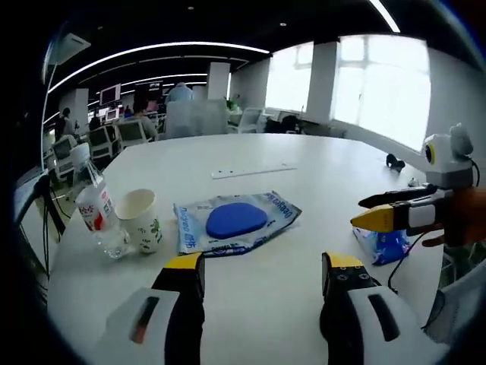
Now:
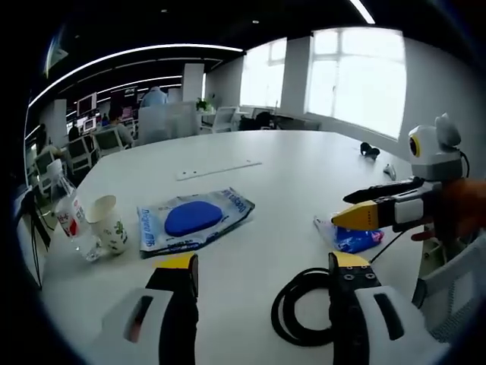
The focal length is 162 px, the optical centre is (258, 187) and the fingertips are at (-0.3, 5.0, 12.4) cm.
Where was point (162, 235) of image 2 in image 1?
[204, 236]
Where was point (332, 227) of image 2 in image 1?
[371, 237]
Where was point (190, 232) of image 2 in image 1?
[235, 235]
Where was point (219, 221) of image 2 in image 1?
[265, 225]
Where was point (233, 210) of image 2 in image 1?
[279, 214]
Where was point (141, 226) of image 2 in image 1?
[180, 226]
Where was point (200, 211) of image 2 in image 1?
[244, 213]
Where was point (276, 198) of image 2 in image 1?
[316, 205]
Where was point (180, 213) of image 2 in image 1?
[222, 214]
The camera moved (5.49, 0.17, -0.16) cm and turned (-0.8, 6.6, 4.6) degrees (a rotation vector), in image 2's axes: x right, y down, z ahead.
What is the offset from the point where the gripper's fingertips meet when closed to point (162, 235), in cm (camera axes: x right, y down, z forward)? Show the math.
Match in image 1: (204, 236)
Lens distortion: too large to triangulate
Depth ≈ 23.0 cm
Right of the camera ≈ -16.1 cm
Down from the camera ≈ 8.0 cm
Offset = (right, down, depth) - fingertips = (-16.1, 8.0, 23.0) - (-0.3, 5.0, 12.4) = (-15.8, 3.0, 10.6) cm
Between the fingers? no
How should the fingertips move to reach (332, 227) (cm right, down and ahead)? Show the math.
Match in image 1: (371, 237)
Lens distortion: too large to triangulate
Depth ≈ 27.5 cm
Right of the camera ≈ 14.0 cm
Down from the camera ≈ 7.4 cm
Offset = (right, down, depth) - fingertips = (14.0, 7.4, 27.5) - (-0.3, 5.0, 12.4) = (14.3, 2.4, 15.1) cm
Between the fingers? no
